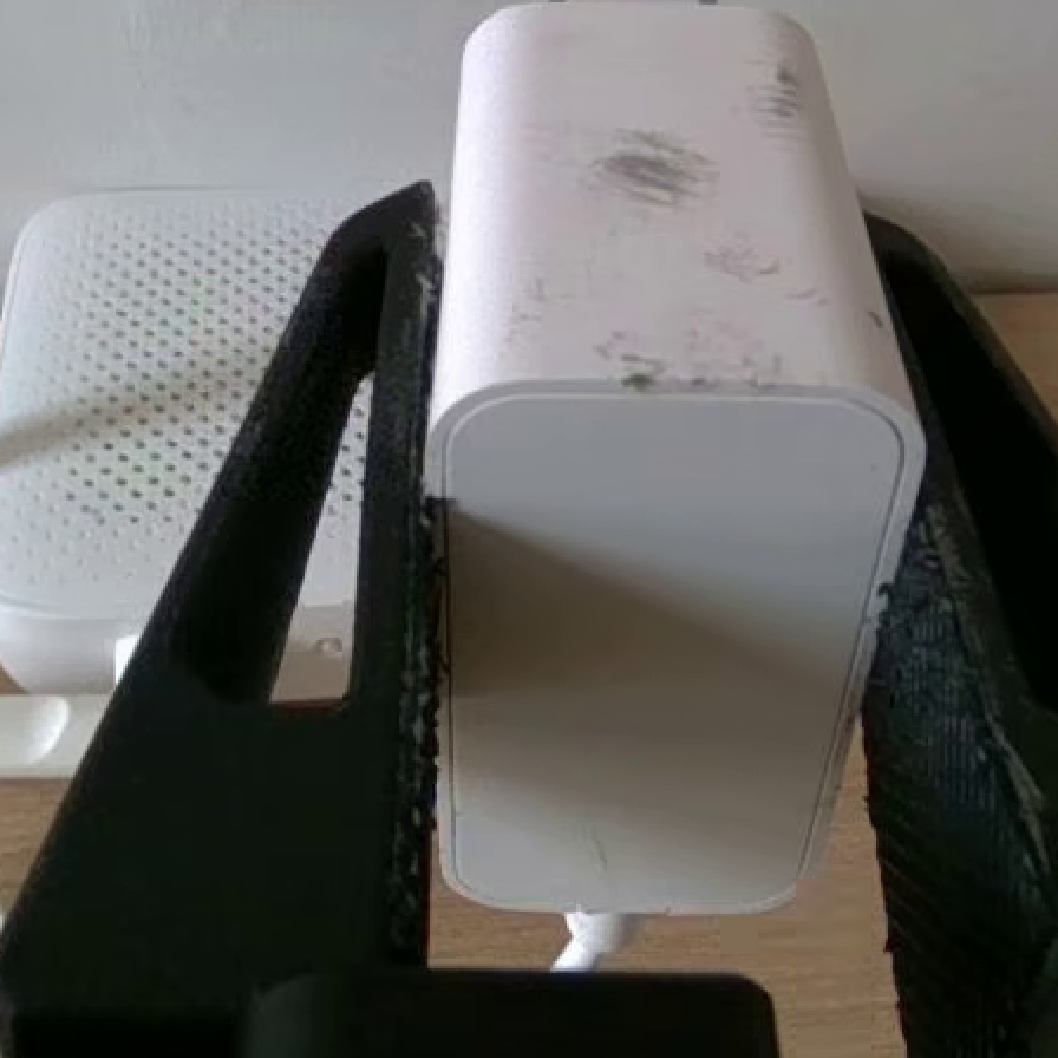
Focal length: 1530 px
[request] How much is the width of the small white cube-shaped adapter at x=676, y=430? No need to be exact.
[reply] roughly 3 cm
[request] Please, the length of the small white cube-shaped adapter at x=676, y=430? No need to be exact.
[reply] roughly 7 cm
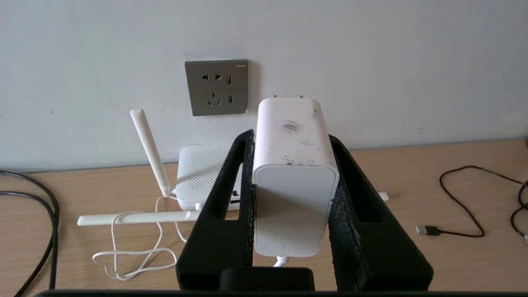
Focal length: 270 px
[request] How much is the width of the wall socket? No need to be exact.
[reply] roughly 8 cm
